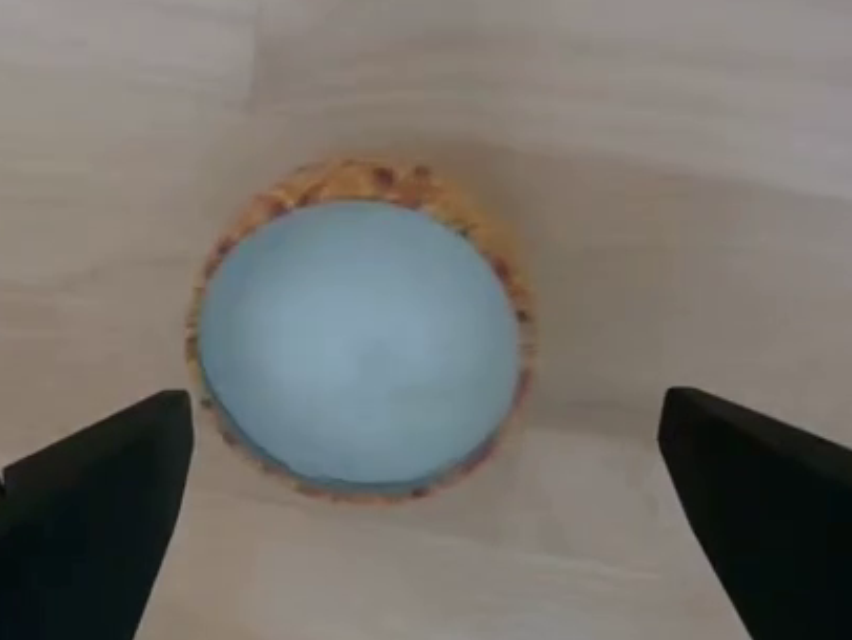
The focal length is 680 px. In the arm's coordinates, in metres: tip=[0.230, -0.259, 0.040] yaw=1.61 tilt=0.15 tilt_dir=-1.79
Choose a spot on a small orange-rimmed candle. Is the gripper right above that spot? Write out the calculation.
Small orange-rimmed candle: at (361, 338)
Going straight down, the gripper lands at: (430, 391)
Gap right in the image: about -0.012 m
Gap up in the image: about 0.009 m
Image right, in the arm's axes = (cos(yaw), sin(yaw)) = (cos(1.61), sin(1.61)) = (-0.039, 0.999)
Image up, in the arm's axes = (-sin(yaw), cos(yaw)) = (-0.999, -0.039)
Move = gap right * image right + gap up * image up = -0.012 * (-0.039, 0.999) + 0.009 * (-0.999, -0.039) = (-0.009, -0.012) m
Goal = tip + move = (0.230, -0.259) + (-0.009, -0.012) = (0.221, -0.271) m
Length of the move = sqrt((-0.009)^2 + (-0.012)^2) = 0.015 m
Lined up (within 0.02 m)? 0.015 < 0.02, so yes
